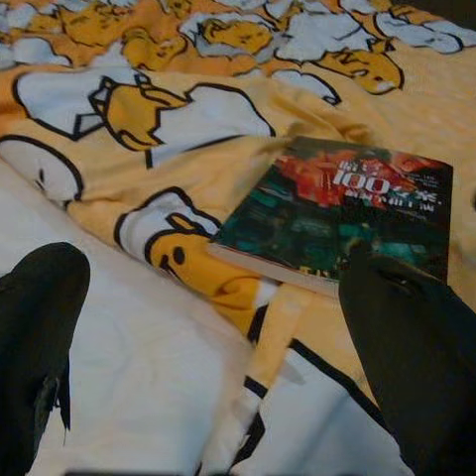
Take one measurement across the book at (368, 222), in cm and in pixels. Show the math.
Real size ≈ 13.8 cm
Opposite edges: (239, 205), (448, 234)
Size in the image = sqrt((448 - 239)^2 + (234 - 205)^2) = 211 px
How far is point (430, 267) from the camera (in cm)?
23.7
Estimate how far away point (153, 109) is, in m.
0.39
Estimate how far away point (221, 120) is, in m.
0.37
